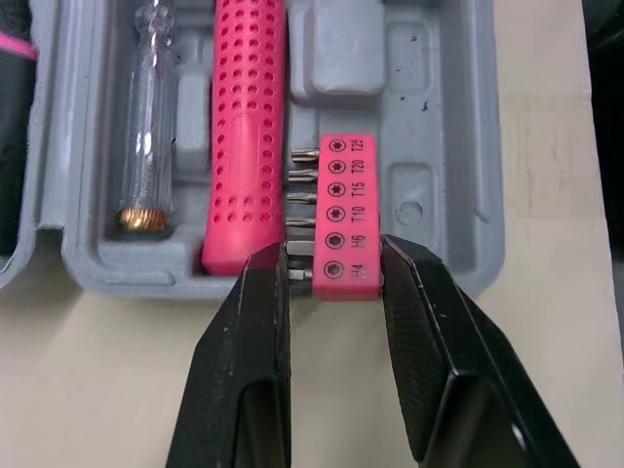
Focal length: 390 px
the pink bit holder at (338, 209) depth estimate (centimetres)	10
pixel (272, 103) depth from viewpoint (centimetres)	11
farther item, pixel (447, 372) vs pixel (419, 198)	pixel (419, 198)
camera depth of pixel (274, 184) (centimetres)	11
